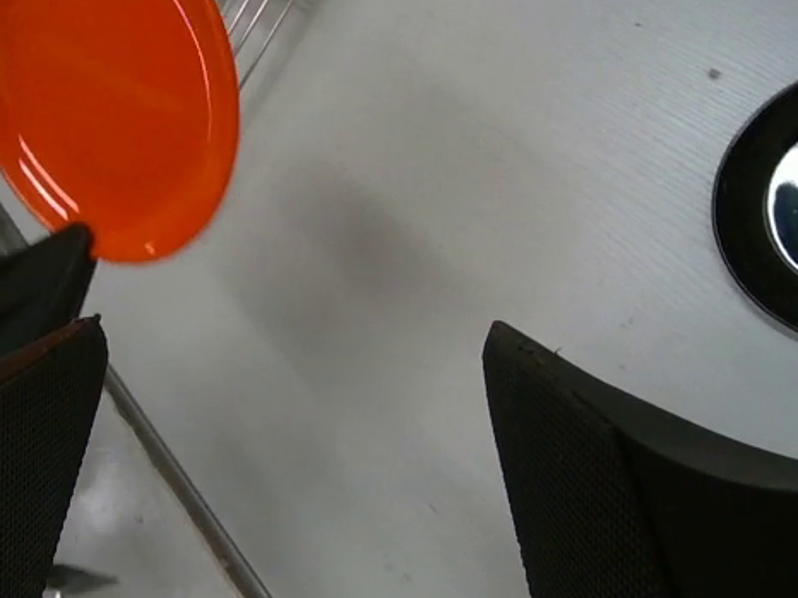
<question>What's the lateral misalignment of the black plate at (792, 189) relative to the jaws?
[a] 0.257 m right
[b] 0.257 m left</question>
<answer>a</answer>
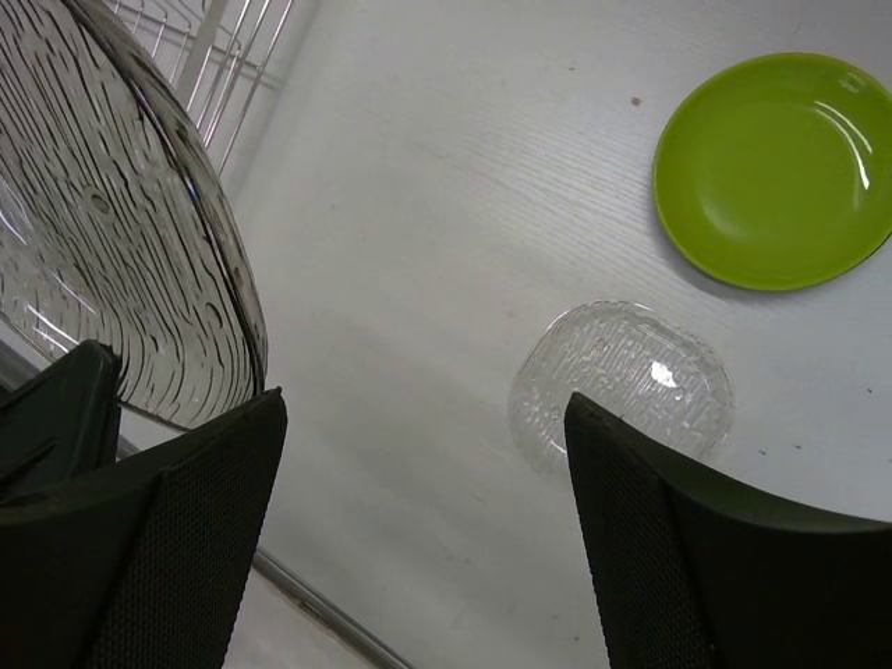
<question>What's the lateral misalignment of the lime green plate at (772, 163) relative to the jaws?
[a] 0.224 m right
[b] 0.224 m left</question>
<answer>a</answer>
